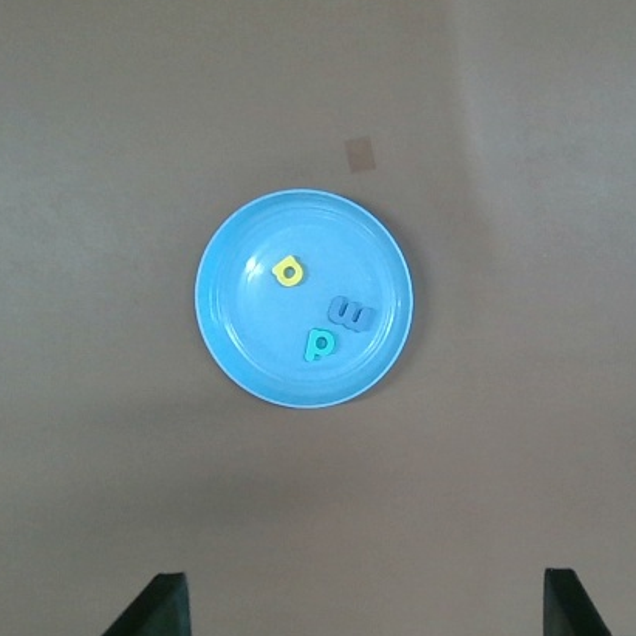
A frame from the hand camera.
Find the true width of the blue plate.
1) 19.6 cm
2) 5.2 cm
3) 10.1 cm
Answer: 1
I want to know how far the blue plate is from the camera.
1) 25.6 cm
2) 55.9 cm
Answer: 2
